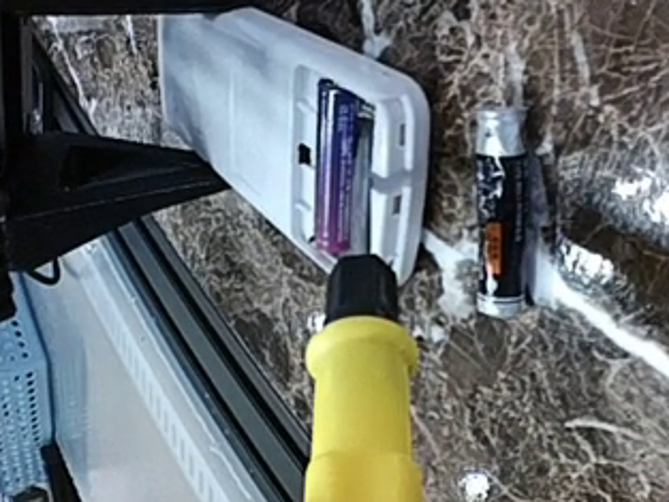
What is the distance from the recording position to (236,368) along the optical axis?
0.289 metres

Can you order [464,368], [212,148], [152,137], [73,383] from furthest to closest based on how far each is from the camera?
[73,383], [152,137], [212,148], [464,368]

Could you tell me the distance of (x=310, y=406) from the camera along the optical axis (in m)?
0.240

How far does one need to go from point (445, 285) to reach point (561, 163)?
0.047 metres

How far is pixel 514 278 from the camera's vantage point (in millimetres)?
141

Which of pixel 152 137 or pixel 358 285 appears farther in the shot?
pixel 152 137

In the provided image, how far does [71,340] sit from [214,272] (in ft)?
1.103

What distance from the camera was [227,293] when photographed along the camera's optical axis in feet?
0.921

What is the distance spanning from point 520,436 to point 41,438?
77.5 centimetres

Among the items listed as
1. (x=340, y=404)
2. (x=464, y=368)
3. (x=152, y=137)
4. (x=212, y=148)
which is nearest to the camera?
(x=340, y=404)

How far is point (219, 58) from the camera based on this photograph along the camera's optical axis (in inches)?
7.99

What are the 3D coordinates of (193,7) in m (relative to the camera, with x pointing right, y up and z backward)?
(-0.040, 0.068, -0.196)

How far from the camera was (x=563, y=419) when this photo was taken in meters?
0.144

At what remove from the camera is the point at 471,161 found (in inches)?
6.03

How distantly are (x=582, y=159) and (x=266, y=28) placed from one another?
9.3 centimetres

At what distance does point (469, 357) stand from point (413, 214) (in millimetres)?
36

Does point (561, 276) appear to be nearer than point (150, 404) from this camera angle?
Yes

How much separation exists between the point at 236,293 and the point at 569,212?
0.164 meters

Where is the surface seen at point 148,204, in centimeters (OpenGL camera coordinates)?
(-5.8, 1.4, -22.2)

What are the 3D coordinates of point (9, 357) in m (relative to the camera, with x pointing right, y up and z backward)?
(-0.337, -0.115, -0.708)

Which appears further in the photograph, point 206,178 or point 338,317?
point 206,178

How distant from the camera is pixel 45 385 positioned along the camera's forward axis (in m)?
0.745

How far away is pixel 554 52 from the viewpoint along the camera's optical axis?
12.8cm
